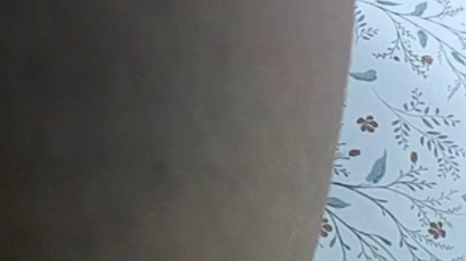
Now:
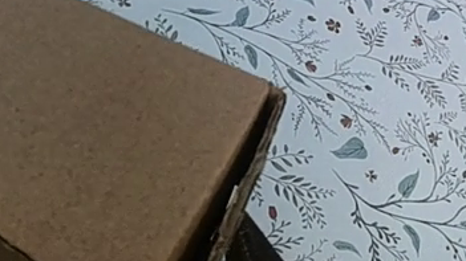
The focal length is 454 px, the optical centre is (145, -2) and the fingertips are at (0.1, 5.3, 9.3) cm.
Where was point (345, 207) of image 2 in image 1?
out of view
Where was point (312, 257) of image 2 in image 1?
[440, 202]
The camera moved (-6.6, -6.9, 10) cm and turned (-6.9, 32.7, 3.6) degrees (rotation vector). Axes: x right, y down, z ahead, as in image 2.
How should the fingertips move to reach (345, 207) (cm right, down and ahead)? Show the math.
Match in image 1: out of view, so can't triangulate
Depth ≈ 28.0 cm
Right of the camera ≈ 14.4 cm
Down from the camera ≈ 15.0 cm
Offset = (right, down, depth) - fingertips = (14.4, 15.0, 28.0) - (0.1, 5.3, 9.3) = (14.3, 9.7, 18.7) cm
Is that point where the fingertips would close? no
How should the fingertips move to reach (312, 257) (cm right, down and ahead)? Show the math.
Match in image 1: (440, 202)
Lens distortion: too large to triangulate
Depth ≈ 25.2 cm
Right of the camera ≈ 11.1 cm
Down from the camera ≈ 17.2 cm
Offset = (right, down, depth) - fingertips = (11.1, 17.2, 25.2) - (0.1, 5.3, 9.3) = (11.0, 11.9, 15.9) cm
Is that point where the fingertips would close? no
